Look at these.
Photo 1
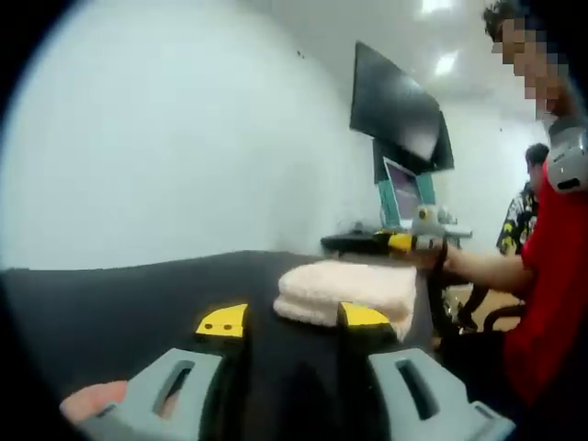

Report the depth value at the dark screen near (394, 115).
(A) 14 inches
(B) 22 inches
(B)
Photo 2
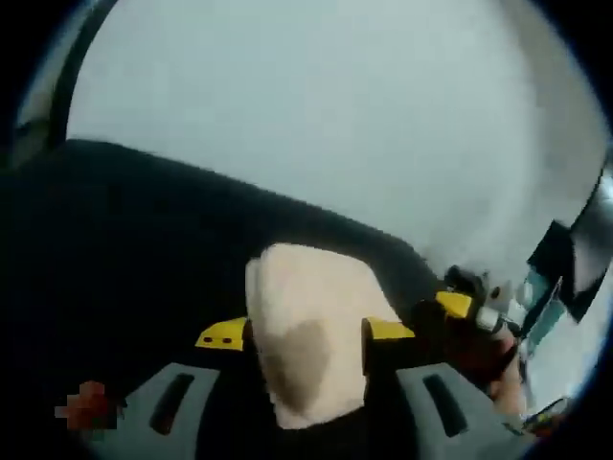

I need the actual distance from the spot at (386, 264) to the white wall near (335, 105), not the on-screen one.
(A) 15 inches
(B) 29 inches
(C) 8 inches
(A)
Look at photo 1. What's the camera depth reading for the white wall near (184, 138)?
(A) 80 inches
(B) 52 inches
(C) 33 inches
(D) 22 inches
(D)
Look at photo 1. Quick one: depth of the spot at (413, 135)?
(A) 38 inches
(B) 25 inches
(B)
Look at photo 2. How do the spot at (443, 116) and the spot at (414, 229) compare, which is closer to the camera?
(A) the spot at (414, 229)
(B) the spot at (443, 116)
(B)
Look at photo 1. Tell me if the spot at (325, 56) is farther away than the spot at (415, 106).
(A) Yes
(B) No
(A)
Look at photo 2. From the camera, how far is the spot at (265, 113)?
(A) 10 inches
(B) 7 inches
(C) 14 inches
(C)
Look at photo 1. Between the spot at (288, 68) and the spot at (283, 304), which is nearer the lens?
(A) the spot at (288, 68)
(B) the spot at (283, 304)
(B)
